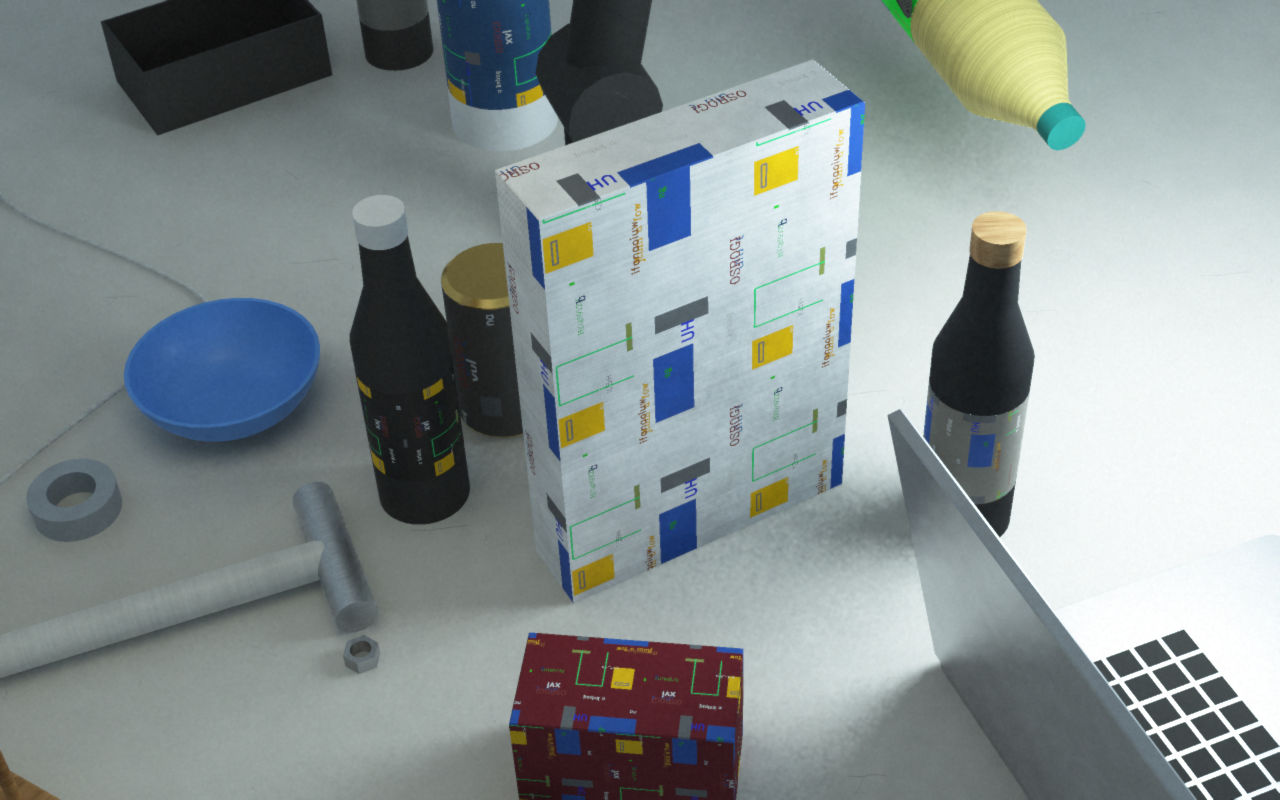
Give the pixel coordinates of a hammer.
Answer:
(215,592)

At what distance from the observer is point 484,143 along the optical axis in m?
1.475

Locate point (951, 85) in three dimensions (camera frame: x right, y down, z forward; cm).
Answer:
(22.9, -23.1, 133.3)

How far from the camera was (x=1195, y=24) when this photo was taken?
5.189 feet

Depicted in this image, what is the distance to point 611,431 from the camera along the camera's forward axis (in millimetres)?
1043

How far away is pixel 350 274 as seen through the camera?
1.367 m

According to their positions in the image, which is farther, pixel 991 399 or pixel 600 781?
pixel 991 399

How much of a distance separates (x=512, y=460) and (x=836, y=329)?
253 millimetres

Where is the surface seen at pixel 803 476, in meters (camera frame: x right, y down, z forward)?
(0.105, 0.049, 1.162)

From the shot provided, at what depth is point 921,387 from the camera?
49.40 inches

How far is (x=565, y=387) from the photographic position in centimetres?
100.2

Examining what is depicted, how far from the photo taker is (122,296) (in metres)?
1.357

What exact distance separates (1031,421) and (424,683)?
446mm

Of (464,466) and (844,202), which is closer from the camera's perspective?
(844,202)

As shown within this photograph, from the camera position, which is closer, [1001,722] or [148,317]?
[1001,722]

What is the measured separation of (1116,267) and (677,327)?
1.532ft

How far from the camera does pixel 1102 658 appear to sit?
3.484 feet

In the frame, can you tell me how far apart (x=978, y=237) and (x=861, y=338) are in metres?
0.296
